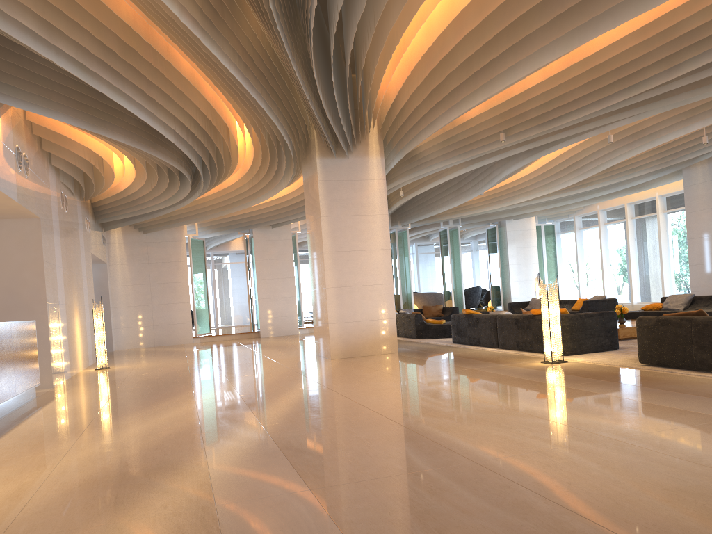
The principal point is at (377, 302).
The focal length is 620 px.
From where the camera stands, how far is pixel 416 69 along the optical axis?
8325mm

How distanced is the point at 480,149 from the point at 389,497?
9.09m

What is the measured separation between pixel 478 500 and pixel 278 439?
2.10 m

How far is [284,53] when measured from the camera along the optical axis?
662 cm

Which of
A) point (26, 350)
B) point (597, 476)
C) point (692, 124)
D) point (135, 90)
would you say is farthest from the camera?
point (692, 124)

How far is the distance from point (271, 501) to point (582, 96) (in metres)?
7.87

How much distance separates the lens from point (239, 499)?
328 centimetres

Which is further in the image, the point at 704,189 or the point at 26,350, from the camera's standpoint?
the point at 704,189

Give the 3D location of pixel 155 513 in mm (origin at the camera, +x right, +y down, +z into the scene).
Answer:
(-1135, 1079, 3154)

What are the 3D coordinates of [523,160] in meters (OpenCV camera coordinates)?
(2.99, -2.89, 12.57)

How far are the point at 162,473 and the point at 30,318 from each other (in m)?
6.72

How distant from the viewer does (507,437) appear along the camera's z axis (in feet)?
13.9

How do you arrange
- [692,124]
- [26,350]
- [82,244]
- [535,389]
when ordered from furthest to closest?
[82,244] > [692,124] > [26,350] > [535,389]

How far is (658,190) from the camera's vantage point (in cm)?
1874

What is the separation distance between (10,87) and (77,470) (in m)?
4.96

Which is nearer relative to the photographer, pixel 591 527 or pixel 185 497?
pixel 591 527

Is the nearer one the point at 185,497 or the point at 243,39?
the point at 185,497

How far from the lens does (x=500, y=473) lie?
3404 mm

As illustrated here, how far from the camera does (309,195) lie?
37.7 ft

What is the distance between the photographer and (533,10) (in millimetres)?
6378

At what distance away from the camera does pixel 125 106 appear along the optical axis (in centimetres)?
738

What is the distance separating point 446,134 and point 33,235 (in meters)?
7.08

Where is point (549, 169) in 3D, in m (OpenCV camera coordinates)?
(4.31, -3.34, 15.44)
